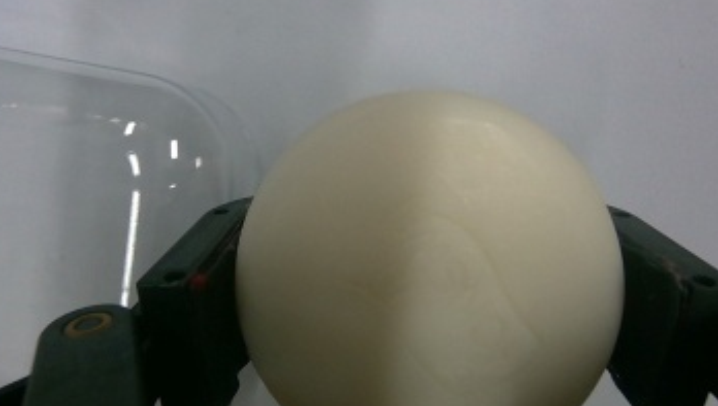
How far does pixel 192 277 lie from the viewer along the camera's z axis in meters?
0.068

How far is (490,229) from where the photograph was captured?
6.5 cm

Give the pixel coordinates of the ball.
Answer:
(432, 277)

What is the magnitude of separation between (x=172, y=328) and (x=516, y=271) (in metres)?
0.052

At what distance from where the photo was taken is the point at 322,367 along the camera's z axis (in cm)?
6.9

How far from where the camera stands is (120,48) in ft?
0.393

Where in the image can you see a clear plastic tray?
[69,203]

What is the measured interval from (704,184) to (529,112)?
0.050 metres

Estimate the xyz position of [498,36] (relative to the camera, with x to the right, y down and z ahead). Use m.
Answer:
(0.035, -0.042, 0.113)

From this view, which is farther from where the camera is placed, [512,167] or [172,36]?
[172,36]

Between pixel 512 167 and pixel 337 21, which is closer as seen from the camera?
pixel 512 167

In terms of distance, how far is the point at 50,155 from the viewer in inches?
4.87

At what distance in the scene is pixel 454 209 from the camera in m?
0.065

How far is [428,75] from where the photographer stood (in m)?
0.115

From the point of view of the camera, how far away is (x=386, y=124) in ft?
0.227

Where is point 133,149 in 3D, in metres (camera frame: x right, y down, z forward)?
(-0.060, -0.014, 0.122)

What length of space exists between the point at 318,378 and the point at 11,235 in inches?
4.28

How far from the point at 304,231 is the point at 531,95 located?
0.249 ft
